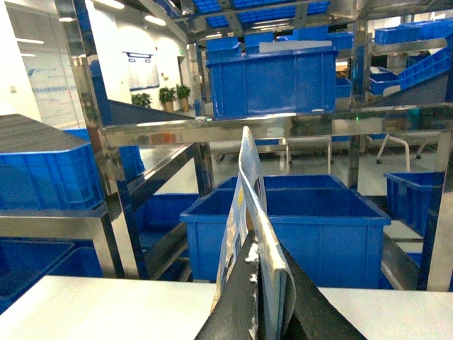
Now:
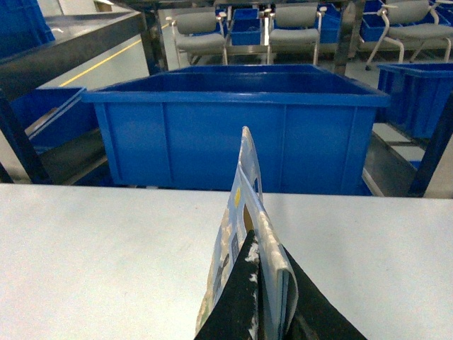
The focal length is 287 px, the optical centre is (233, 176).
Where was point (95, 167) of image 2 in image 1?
[169, 264]
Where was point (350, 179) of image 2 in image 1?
[371, 276]
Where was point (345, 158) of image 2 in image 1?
[366, 260]
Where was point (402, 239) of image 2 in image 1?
[413, 322]
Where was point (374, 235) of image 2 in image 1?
[393, 319]
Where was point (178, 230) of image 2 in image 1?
hidden
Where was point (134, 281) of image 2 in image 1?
out of view
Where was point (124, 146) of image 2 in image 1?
[204, 251]
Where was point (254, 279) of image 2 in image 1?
on the gripper
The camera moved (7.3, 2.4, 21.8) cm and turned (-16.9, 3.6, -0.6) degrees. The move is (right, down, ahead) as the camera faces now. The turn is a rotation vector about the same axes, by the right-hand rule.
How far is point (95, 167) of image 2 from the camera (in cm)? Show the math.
Same point in image 1: (169, 264)
Lens distortion: small
Corrected for the turn = (169, 264) rotated by (16.9, -3.6, 0.6) degrees = (152, 177)
Shift in x = 152 − 95 = 57 px
Pixels from centre = 152 − 233 = -81 px
Depth = (focal length × move right − pixels from centre × move ahead) ÷ shift = (287 × 7.3 − (-81) × 21.8) ÷ 57 = (2095.1 − (-1765.8)) ÷ 57 = 3860.9 ÷ 57 = 67.7 cm
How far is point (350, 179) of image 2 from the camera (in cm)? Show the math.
Same point in image 1: (371, 276)
Lens distortion: small
Corrected for the turn = (371, 276) rotated by (16.9, -3.6, 0.6) degrees = (342, 187)
Shift in x = 342 − 350 = -8 px, too small to triangulate
Depth ≈ 45.8 cm
